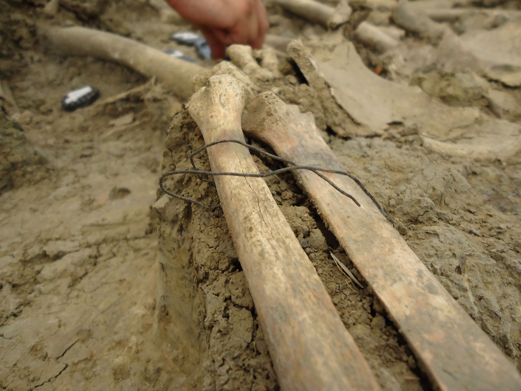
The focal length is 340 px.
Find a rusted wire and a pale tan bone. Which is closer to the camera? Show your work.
Rusted wire: pixel (266, 174), depth ≈ 11.6 cm
Pale tan bone: pixel (125, 56), depth ≈ 25.5 cm
Compare the depths: 11.6 < 25.5
Answer: rusted wire
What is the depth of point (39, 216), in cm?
19.0
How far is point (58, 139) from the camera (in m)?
0.241
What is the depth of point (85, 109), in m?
0.264
